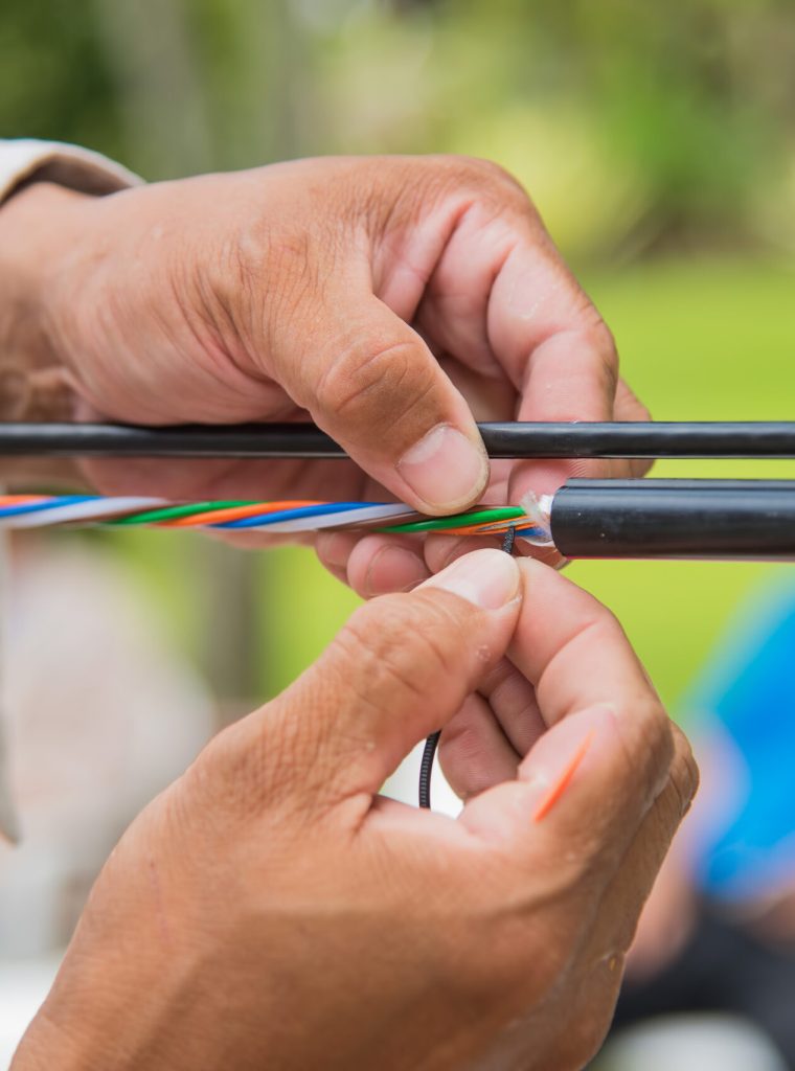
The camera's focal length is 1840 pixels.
- The blue wire at pixel 296,514 from the green wire at pixel 175,511, distance? Use centimetres.
= 3.2
